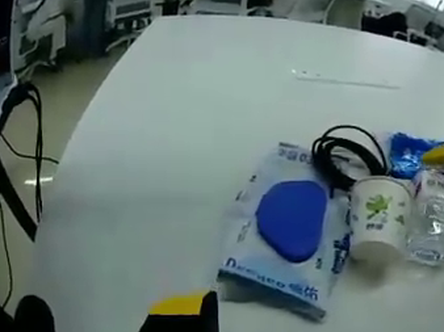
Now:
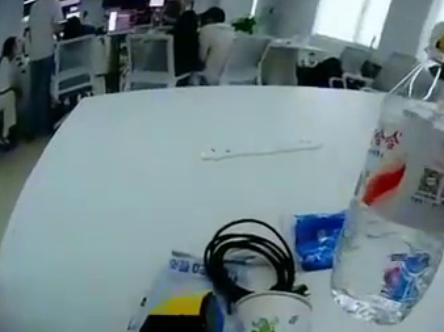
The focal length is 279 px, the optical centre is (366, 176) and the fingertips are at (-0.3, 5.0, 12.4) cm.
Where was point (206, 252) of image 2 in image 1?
[315, 145]
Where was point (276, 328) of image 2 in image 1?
[389, 204]
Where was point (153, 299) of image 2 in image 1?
[263, 179]
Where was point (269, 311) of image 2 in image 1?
[384, 191]
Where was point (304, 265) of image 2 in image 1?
[392, 172]
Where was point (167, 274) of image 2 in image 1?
[274, 160]
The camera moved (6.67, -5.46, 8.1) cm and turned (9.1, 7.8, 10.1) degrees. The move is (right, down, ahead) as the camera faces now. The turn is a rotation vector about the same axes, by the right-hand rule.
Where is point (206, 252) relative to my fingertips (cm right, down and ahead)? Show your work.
Match in image 1: (315, 145)
Lens distortion: too large to triangulate
Depth: about 28.2 cm
Right of the camera: about -19.0 cm
Down from the camera: about 9.1 cm
Offset = (right, down, depth) - fingertips = (-19.0, 9.1, 28.2) - (-0.3, 5.0, 12.4) = (-18.7, 4.1, 15.8) cm
Between the fingers? no
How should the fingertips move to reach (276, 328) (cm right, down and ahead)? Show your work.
Match in image 1: (389, 204)
Lens distortion: too large to triangulate
Depth: about 19.7 cm
Right of the camera: about -7.5 cm
Down from the camera: about 12.6 cm
Offset = (right, down, depth) - fingertips = (-7.5, 12.6, 19.7) - (-0.3, 5.0, 12.4) = (-7.2, 7.6, 7.3) cm
Between the fingers? no
